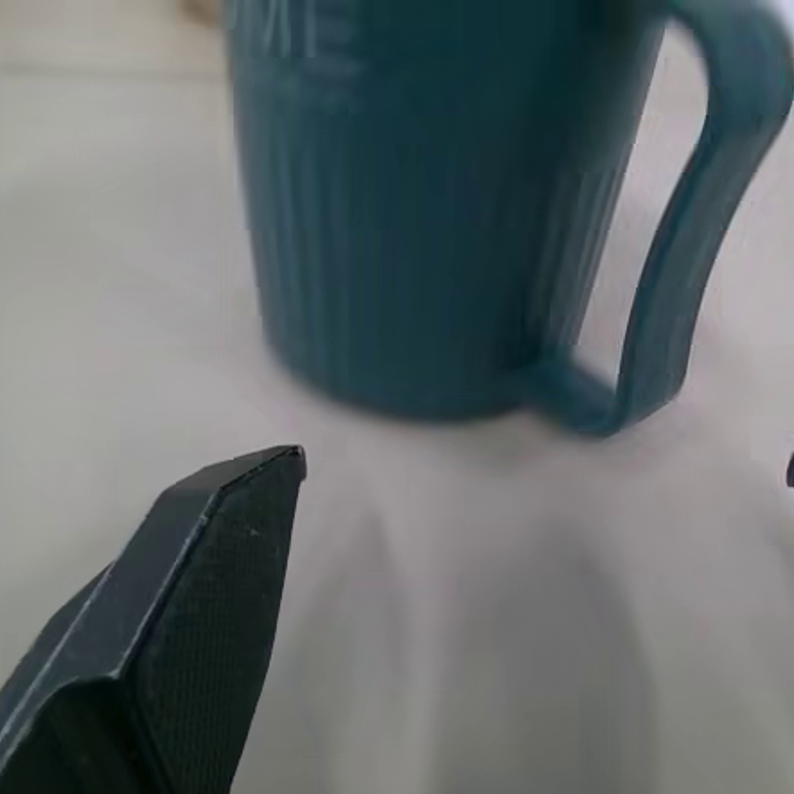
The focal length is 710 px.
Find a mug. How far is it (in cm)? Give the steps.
Location: (460, 225)
Edge pixels: (248, 218), (730, 218)
Apparent span = 730 - 248 = 482 px
Actual span ≈ 8.9 cm
Depth = focal length · actual span / apparent span = 710 · 8.9 / 482 = 13.1 cm
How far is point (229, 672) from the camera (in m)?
0.073
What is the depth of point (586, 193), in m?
0.130
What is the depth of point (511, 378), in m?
0.152
